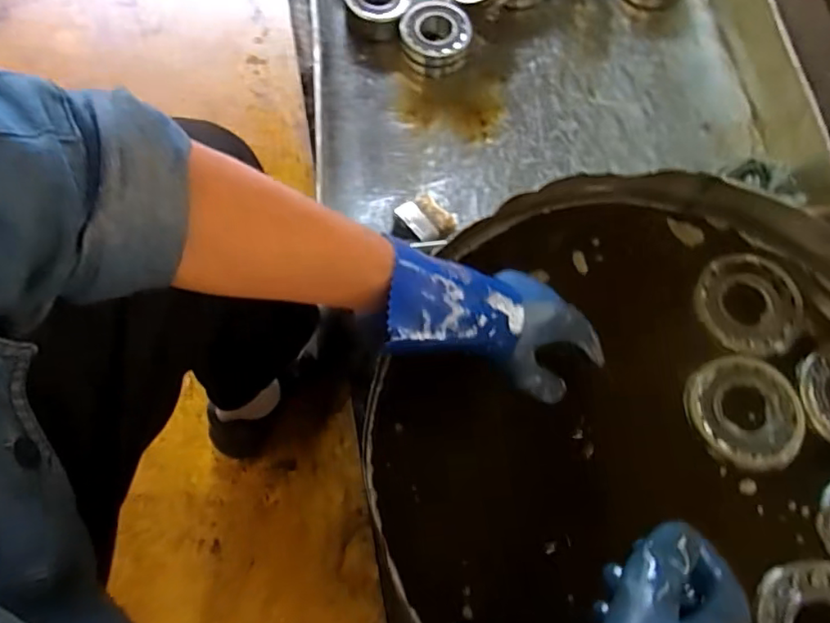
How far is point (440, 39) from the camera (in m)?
0.949
